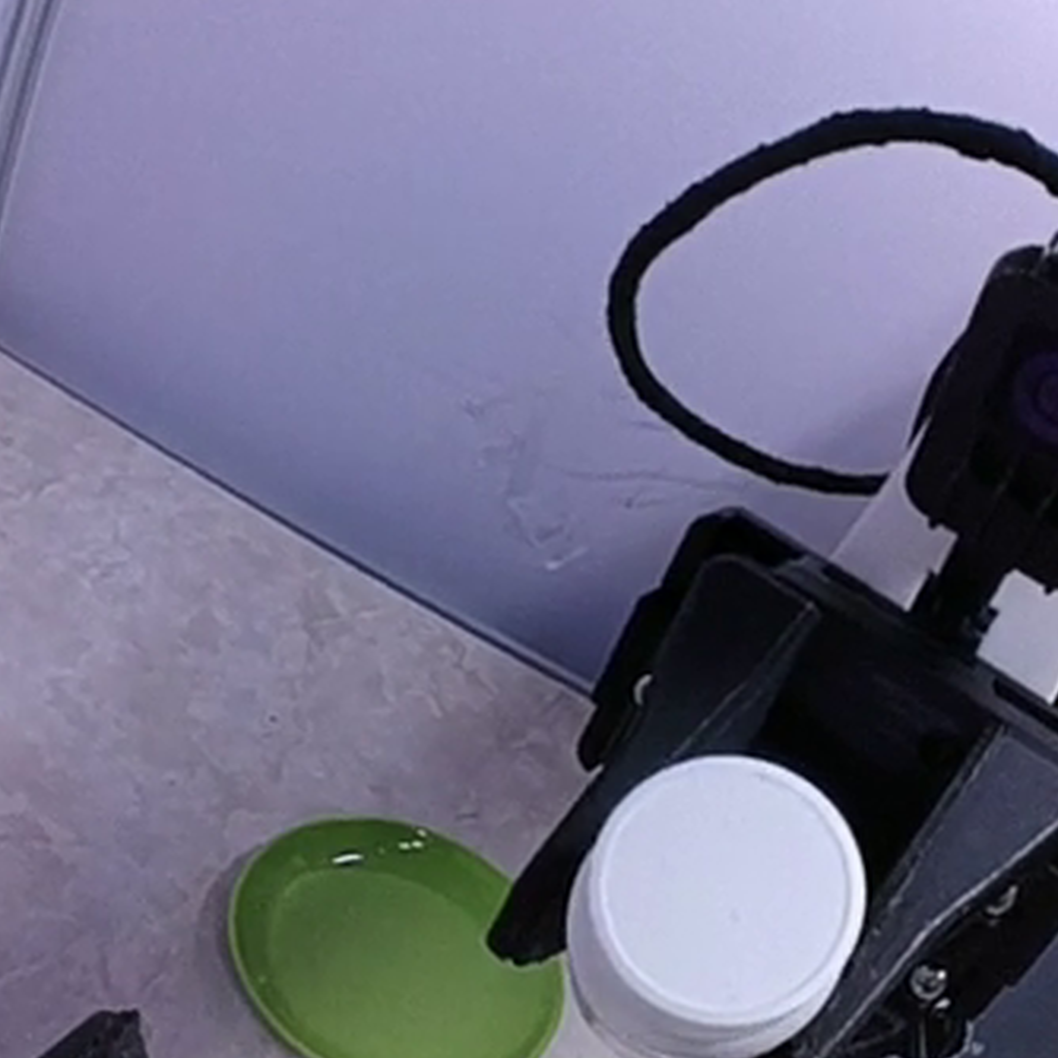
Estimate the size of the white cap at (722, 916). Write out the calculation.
Actual size ≈ 2.7 cm
Endpoints: (594, 852), (838, 974)
Size in the image = √((838 - 594)² + (974 - 852)²) = 273 px
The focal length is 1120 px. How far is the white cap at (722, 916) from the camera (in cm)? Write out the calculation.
Depth = focal length · actual size / size in the image = 1120 · 2.7 / 273 = 11.1 cm
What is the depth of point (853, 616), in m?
0.191
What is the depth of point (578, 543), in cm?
76.8
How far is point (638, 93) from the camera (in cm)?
65.1
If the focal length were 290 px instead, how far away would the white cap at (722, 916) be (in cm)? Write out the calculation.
Depth = focal length · actual size / size in the image = 290 · 2.7 / 273 = 2.9 cm
